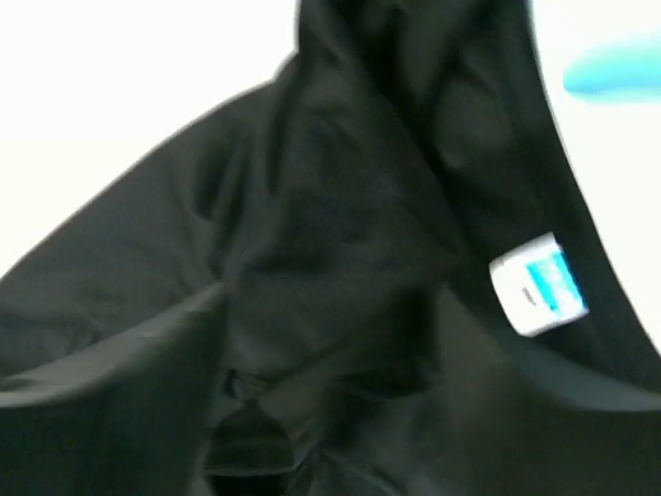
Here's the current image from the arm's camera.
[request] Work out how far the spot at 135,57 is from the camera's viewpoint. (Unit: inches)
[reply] roughly 10.6 inches
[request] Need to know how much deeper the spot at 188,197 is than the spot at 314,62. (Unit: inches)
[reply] roughly 2.6 inches
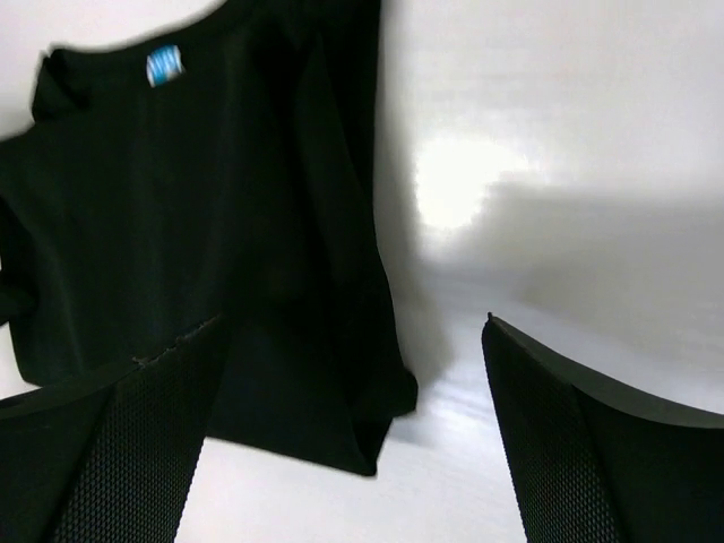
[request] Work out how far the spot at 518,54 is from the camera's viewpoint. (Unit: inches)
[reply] roughly 5.5 inches
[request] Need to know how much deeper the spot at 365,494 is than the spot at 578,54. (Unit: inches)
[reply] roughly 3.1 inches
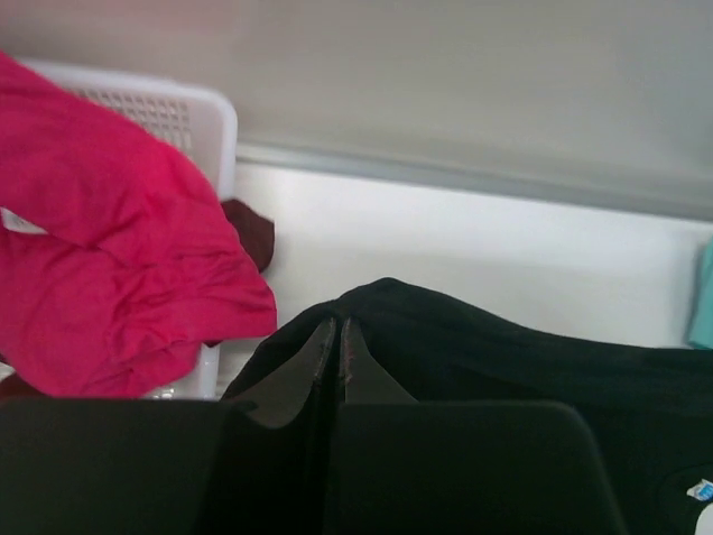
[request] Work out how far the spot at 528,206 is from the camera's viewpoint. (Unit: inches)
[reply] roughly 24.6 inches
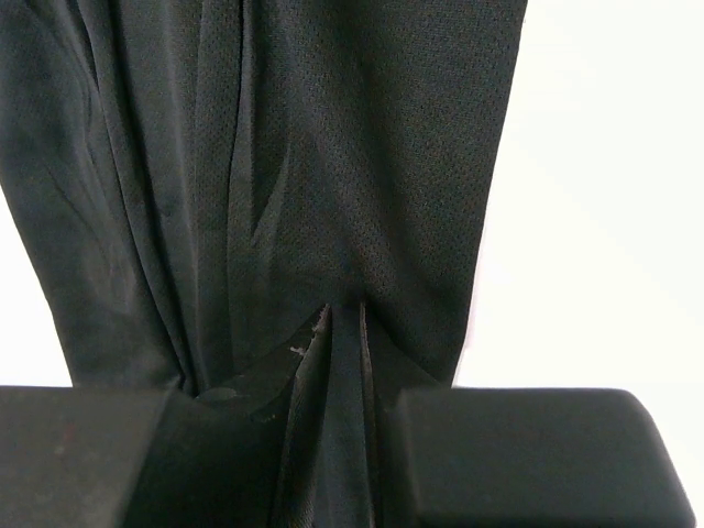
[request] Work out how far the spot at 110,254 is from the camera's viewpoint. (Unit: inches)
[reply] roughly 8.0 inches
